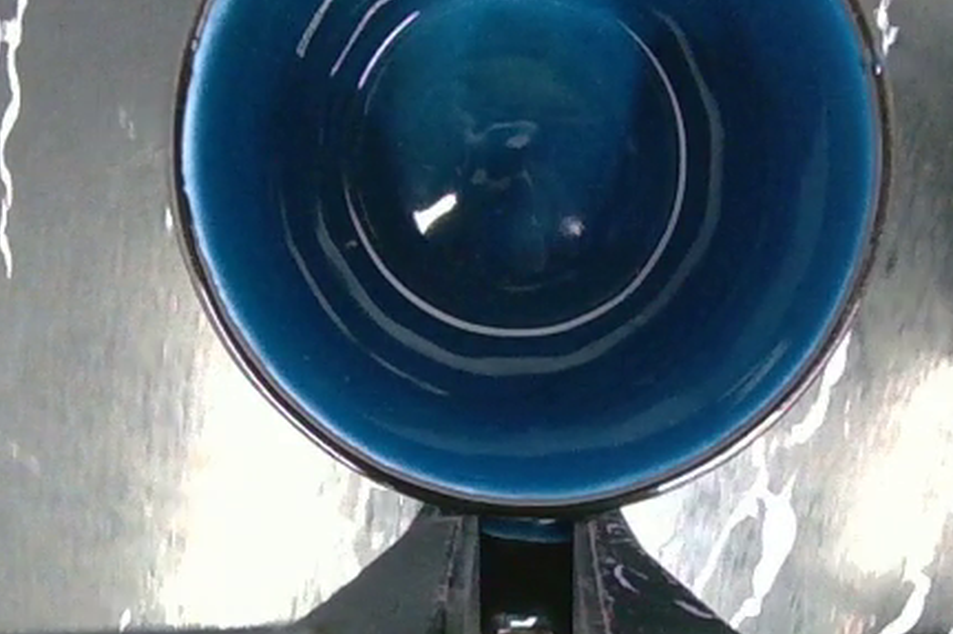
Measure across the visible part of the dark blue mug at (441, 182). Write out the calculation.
Actual size ≈ 9.0 cm
Endpoints: (177, 182), (883, 182)
Apparent size = 883 - 177 = 706 px
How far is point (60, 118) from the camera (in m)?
0.176
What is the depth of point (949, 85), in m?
0.190
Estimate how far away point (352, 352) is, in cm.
12.5
